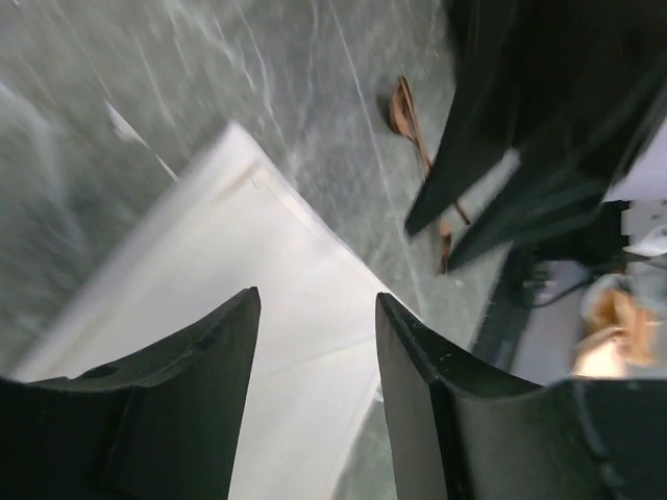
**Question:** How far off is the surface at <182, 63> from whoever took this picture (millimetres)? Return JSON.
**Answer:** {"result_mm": 252}

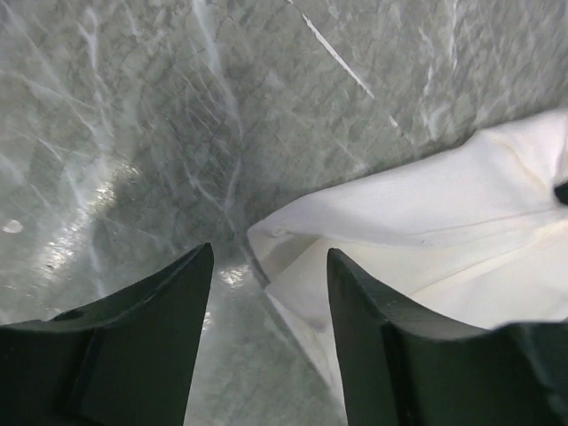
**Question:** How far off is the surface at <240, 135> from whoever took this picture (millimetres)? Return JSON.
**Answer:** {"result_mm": 190}

